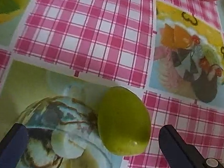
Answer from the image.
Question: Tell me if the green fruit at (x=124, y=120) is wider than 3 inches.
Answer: no

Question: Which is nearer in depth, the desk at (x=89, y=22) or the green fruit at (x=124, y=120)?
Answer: the green fruit

